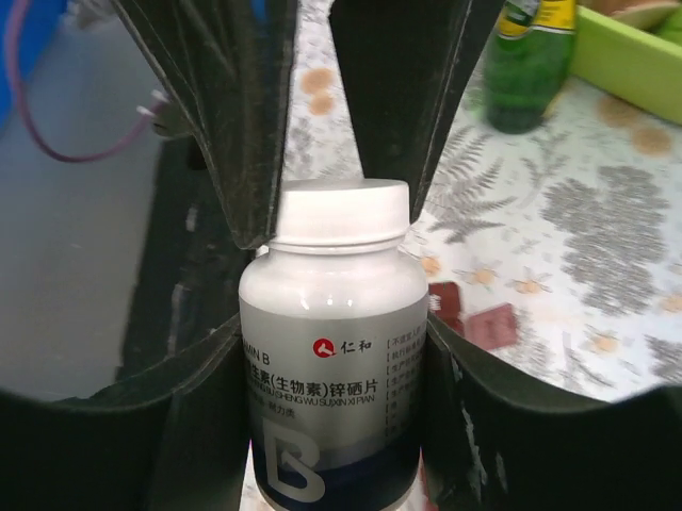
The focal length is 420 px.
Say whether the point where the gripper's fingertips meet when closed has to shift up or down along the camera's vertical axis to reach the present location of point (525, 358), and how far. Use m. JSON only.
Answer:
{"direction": "down", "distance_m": 0.051}

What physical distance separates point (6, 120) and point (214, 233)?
43.7 cm

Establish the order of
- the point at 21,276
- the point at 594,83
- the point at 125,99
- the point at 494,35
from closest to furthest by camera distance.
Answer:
the point at 494,35
the point at 594,83
the point at 21,276
the point at 125,99

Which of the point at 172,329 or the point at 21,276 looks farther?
the point at 21,276

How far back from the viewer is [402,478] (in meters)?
0.11

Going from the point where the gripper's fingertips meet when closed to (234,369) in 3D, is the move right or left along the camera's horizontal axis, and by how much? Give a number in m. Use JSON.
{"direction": "left", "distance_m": 0.026}

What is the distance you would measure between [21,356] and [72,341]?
6.0 centimetres

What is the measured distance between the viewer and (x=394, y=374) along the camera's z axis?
0.10 meters

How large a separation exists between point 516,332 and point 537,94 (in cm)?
20.0

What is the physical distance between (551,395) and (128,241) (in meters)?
0.46

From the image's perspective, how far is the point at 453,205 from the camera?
364 millimetres

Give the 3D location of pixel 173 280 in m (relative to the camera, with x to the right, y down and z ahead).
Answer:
(-0.163, 0.020, 0.405)

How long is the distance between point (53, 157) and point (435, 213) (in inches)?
19.47

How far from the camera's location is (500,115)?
369mm

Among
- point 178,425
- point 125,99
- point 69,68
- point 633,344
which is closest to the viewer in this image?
point 178,425

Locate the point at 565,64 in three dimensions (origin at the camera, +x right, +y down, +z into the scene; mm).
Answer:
(171, -149, 316)

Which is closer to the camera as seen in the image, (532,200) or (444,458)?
(444,458)

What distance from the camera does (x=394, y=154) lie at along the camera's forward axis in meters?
0.12

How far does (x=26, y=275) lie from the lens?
1.502 ft

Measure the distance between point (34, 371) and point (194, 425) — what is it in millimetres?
426

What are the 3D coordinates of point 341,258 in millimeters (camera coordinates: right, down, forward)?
(0, 0, 96)

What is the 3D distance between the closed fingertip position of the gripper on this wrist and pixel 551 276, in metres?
0.23

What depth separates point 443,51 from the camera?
0.321ft

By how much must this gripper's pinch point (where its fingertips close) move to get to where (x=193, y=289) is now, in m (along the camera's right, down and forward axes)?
(-0.138, 0.008, 0.246)

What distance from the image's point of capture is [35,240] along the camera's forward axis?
1.569 ft

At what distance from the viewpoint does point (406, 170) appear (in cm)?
11.3

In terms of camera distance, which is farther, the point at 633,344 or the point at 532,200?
the point at 532,200
